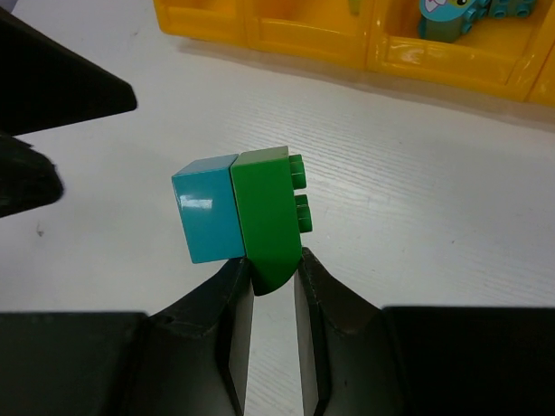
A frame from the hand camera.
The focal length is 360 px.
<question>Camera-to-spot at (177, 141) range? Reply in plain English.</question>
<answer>That's 38.1 cm.</answer>
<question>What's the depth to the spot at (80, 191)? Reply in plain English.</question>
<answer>41.4 cm, roughly.</answer>
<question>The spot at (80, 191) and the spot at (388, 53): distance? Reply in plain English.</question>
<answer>Estimated: 36.1 cm.</answer>
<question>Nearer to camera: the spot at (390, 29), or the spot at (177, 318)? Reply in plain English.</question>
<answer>Closer: the spot at (177, 318)</answer>
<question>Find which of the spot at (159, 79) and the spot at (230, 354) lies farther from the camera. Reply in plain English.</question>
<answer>I think the spot at (159, 79).</answer>
